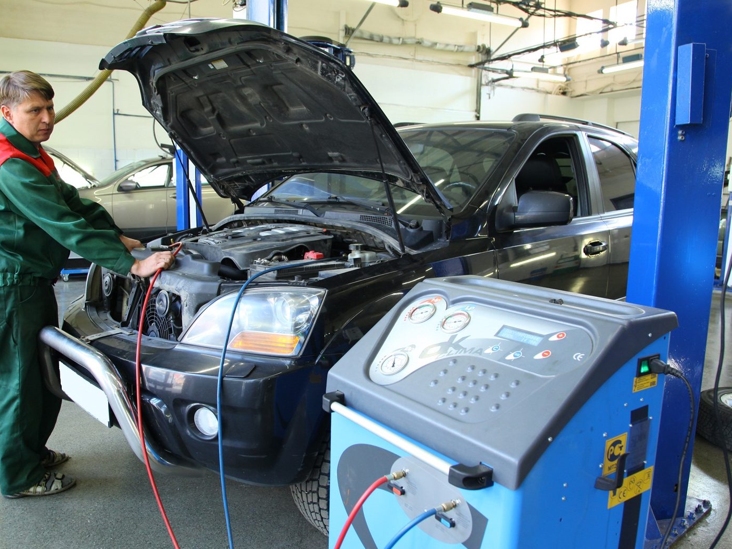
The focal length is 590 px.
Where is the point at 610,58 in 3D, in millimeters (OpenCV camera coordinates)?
(6574, -5829, 16209)

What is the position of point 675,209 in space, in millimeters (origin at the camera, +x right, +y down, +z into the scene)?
(942, -199, 1842)

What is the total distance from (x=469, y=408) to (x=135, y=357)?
3.76 feet

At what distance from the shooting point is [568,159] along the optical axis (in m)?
3.12

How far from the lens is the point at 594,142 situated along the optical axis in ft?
10.7

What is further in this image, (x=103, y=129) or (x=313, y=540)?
(x=103, y=129)

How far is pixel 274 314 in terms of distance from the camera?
67.1 inches

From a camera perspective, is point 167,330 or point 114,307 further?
point 114,307

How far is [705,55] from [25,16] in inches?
442

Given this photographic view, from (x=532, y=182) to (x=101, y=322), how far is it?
2.13 metres

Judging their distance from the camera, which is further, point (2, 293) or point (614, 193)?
point (614, 193)

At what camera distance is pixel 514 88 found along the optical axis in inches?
646

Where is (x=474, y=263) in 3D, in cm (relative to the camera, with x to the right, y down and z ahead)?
(41, -4, 225)

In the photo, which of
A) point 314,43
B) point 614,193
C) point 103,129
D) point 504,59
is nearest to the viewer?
point 314,43

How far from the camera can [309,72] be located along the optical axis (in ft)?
6.36

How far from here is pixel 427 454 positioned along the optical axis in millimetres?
1090

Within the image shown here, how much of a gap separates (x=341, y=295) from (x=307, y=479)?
1.85 ft

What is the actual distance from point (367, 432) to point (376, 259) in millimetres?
900

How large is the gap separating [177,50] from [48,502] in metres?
1.77

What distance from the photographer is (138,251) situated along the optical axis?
232 centimetres

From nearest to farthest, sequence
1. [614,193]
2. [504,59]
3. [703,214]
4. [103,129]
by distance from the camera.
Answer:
[703,214] < [614,193] < [103,129] < [504,59]

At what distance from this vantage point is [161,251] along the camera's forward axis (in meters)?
2.19

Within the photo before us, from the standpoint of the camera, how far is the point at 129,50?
2088 millimetres
